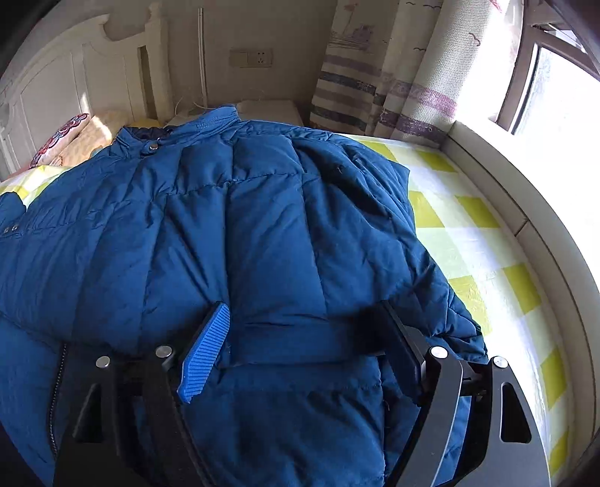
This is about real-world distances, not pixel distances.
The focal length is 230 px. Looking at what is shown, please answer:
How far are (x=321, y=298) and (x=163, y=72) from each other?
1.04m

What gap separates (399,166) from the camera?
0.21 m

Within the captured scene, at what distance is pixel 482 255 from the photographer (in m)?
0.18

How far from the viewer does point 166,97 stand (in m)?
0.69

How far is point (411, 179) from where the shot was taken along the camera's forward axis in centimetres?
24.7

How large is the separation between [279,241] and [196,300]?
5.3cm

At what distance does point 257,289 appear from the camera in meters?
0.11

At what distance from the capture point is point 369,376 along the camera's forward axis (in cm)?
9.3

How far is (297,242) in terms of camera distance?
12.2 cm

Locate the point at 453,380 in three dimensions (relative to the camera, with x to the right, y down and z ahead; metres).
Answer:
(0.048, 0.042, 0.053)

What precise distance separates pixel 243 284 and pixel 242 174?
0.08 metres

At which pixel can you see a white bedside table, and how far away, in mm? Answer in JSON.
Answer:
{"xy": [270, 111], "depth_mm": 732}

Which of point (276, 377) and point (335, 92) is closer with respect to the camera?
point (276, 377)

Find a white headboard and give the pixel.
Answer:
(75,82)

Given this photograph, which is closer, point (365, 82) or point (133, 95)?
point (365, 82)

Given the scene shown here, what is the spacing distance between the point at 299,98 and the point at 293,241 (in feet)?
3.15

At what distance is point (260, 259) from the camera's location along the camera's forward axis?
0.384 ft

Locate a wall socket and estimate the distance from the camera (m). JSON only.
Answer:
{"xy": [251, 58], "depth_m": 0.674}

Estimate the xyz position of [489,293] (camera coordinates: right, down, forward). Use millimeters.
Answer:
(165, 40, 152)

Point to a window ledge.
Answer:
(525, 210)

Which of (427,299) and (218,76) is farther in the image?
(218,76)
